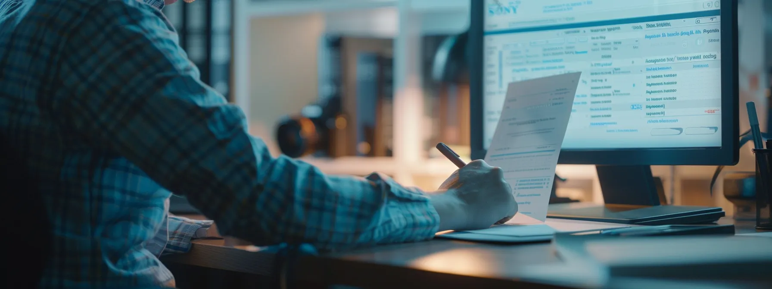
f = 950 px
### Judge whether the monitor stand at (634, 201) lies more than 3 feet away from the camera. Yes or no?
yes

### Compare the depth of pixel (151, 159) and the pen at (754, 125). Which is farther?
the pen at (754, 125)

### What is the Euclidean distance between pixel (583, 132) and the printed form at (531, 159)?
about 0.5 feet

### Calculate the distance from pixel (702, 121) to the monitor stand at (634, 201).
about 0.6 feet

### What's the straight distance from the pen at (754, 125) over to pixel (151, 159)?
about 3.1 feet

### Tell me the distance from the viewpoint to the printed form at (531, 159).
about 5.0 feet

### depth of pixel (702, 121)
about 5.1 feet

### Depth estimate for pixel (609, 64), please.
about 5.3 feet

